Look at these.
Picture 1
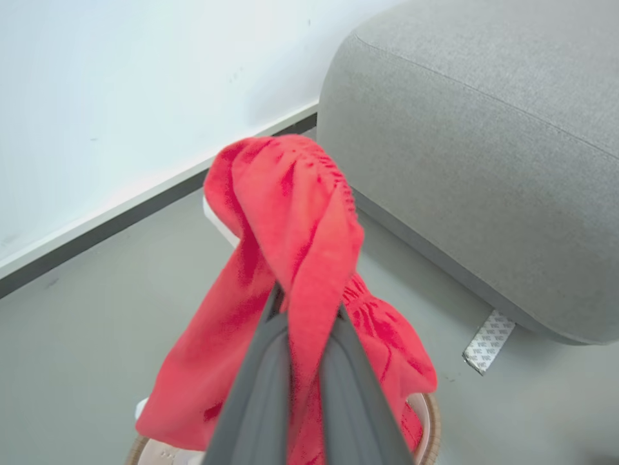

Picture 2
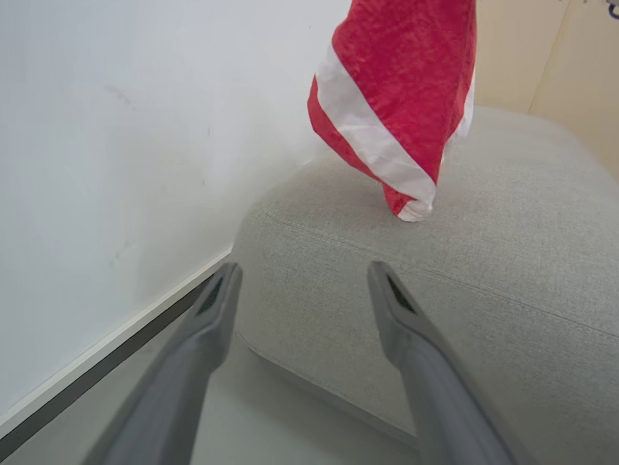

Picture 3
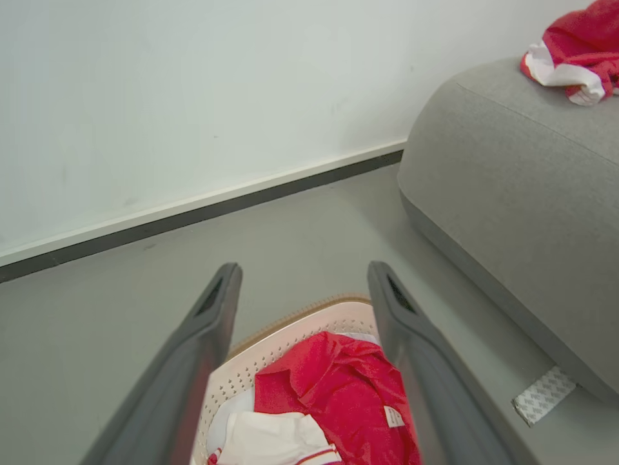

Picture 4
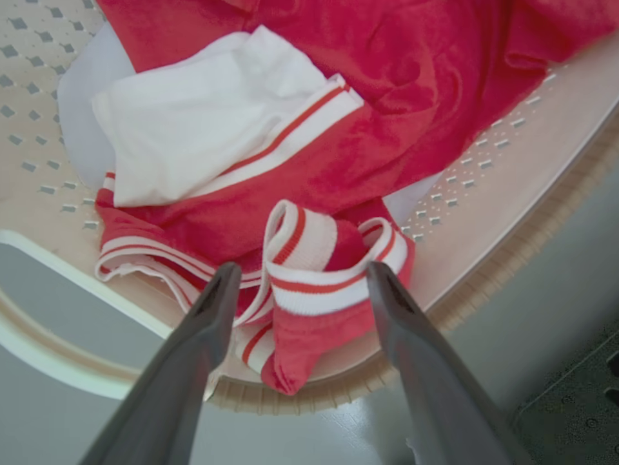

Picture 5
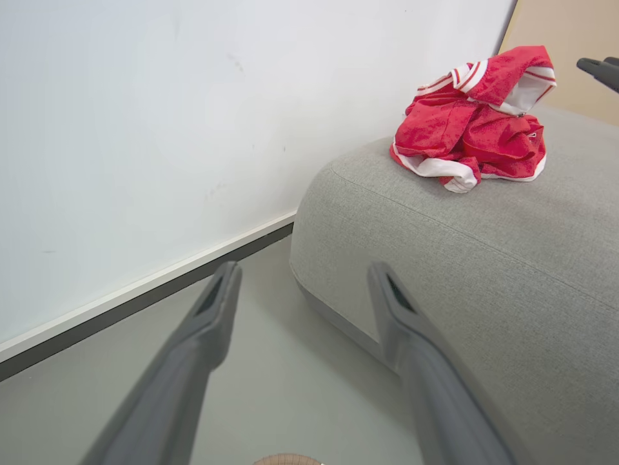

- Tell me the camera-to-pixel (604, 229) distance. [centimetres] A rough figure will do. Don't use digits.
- Thirty-seven centimetres
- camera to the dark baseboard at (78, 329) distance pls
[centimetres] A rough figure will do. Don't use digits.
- Fifty-three centimetres
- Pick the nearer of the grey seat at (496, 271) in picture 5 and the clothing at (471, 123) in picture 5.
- The grey seat
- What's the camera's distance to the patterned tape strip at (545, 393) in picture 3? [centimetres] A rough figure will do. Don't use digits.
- Forty-nine centimetres
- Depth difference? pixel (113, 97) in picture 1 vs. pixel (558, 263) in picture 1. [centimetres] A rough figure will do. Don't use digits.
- Twelve centimetres
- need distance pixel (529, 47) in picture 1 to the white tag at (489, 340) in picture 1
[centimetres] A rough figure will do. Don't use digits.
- Forty-three centimetres
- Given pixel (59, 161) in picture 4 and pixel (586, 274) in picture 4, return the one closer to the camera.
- Pixel (59, 161) in picture 4
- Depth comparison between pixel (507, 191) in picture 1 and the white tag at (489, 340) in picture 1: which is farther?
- The white tag at (489, 340) in picture 1
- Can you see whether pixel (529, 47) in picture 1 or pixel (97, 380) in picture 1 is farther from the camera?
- Pixel (97, 380) in picture 1
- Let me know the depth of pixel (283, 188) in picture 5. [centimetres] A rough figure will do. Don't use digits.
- Seventy-nine centimetres
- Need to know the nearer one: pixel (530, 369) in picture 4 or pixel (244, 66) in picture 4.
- Pixel (244, 66) in picture 4
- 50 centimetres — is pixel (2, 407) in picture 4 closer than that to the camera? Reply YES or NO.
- YES
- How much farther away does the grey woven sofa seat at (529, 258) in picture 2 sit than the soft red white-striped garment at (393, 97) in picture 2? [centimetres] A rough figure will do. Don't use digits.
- Five centimetres
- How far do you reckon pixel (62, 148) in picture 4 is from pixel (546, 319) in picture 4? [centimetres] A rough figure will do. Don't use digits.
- Forty-one centimetres
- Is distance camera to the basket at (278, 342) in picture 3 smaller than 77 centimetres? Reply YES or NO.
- YES
